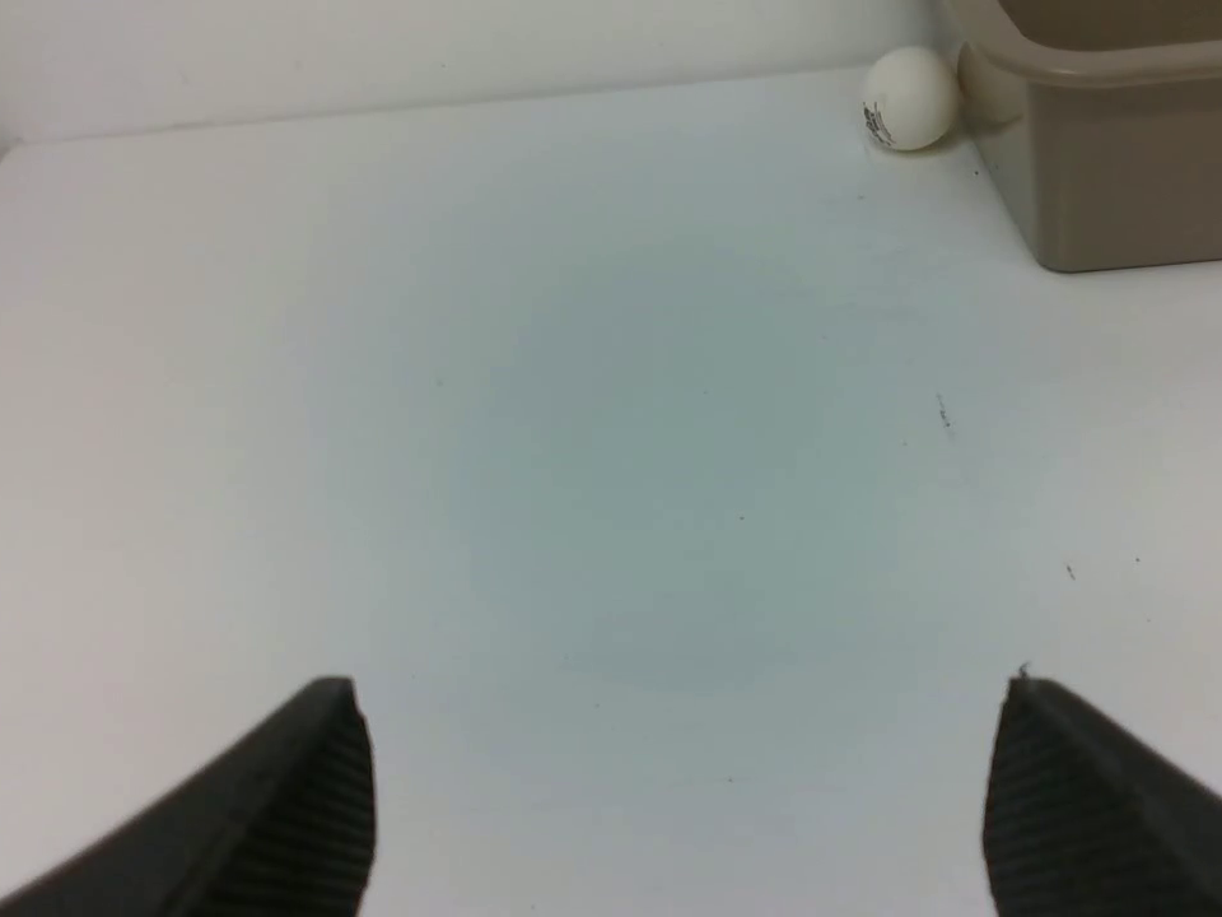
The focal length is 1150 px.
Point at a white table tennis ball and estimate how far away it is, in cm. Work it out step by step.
Pixel: (910, 87)
Edges: (862, 98), (957, 98)
Span in pixels = 957 - 862 = 95 px
True span ≈ 3.8 cm
Depth = focal length · true span / span in pixels = 1150 · 3.8 / 95 = 46.0 cm
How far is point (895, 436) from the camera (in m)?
0.359
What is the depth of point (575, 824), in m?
0.269
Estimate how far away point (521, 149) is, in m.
0.525
